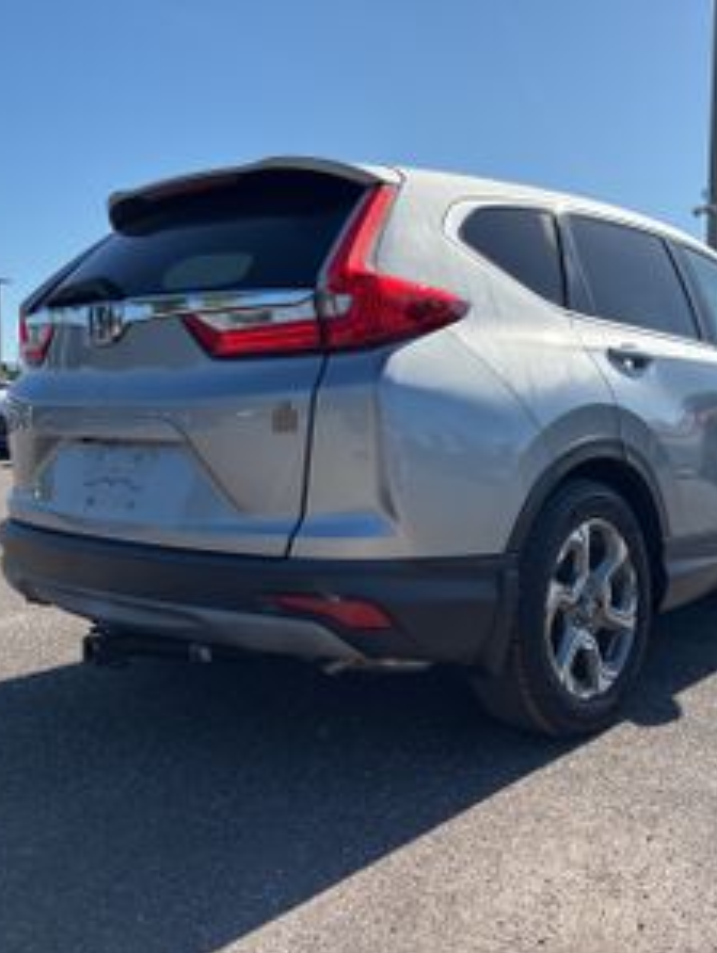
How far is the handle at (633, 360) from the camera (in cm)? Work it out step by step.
Opposite edges: (606, 349), (651, 365)
Physical size ≈ 13.3 cm
Size in the image = √((651 − 606)² + (365 − 349)²) = 48 px
Focal length ≈ 960 px
Depth = focal length × physical size / size in the image = 960 × 13.3 / 48 = 266.0 cm
